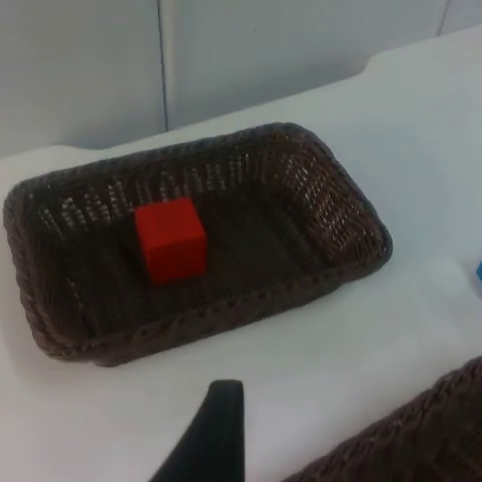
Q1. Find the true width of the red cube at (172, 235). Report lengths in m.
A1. That'd be about 0.051 metres.

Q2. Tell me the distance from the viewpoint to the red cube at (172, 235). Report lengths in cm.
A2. It's roughly 49.7 centimetres from the lens.

